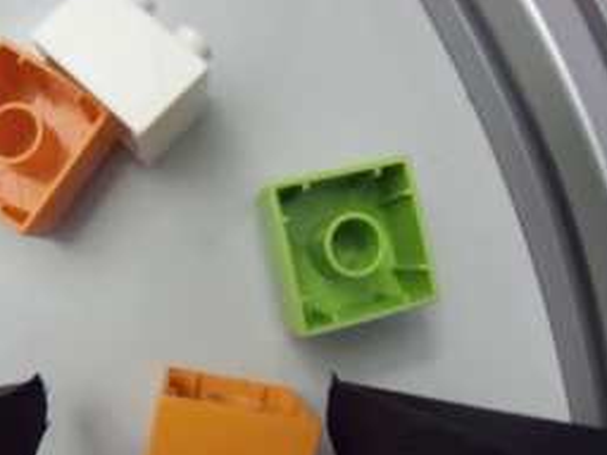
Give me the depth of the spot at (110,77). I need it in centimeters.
around 9.4 centimeters
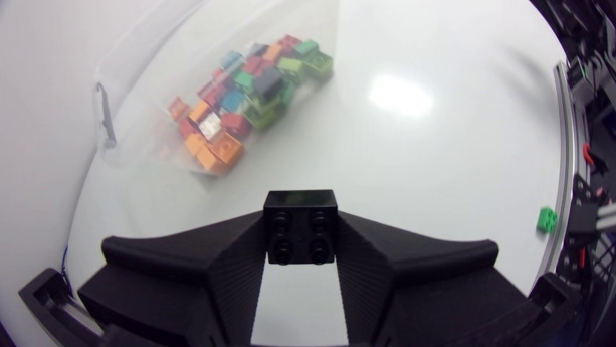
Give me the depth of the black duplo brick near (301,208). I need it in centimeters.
around 9.7 centimeters
